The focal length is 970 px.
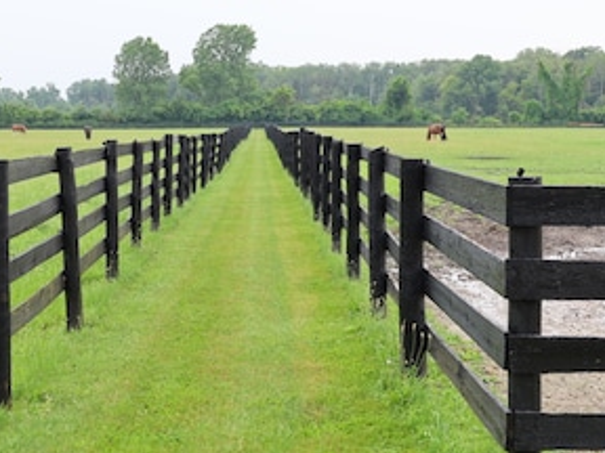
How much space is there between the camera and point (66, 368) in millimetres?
7172

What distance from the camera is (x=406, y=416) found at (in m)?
5.96

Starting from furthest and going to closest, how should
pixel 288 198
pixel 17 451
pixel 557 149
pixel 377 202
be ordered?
1. pixel 557 149
2. pixel 288 198
3. pixel 377 202
4. pixel 17 451

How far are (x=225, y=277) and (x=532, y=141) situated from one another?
52301 mm

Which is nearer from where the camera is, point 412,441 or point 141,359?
point 412,441

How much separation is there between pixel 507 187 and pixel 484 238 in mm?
10092

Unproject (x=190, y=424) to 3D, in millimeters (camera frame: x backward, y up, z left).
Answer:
(-5860, -1184, 673)

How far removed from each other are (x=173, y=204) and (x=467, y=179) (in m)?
14.3

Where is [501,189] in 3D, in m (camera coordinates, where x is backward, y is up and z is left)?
(-4.62, 0.18, -0.94)

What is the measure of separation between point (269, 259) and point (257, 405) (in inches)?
250

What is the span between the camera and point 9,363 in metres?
6.30

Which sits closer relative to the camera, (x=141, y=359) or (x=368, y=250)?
(x=141, y=359)

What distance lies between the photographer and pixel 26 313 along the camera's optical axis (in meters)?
7.11

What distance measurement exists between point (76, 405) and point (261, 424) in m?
1.27

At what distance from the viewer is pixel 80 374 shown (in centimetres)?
702

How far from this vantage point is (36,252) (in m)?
7.57

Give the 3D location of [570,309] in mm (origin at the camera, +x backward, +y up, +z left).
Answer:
(-9412, -790, -2561)

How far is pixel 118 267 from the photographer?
1124 cm

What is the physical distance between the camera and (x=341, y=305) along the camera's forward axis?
9.60m

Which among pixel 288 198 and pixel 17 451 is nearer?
pixel 17 451

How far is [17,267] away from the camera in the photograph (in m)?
6.85

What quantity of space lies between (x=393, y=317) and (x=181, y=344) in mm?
1926

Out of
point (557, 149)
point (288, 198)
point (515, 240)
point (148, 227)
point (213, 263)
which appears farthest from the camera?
point (557, 149)
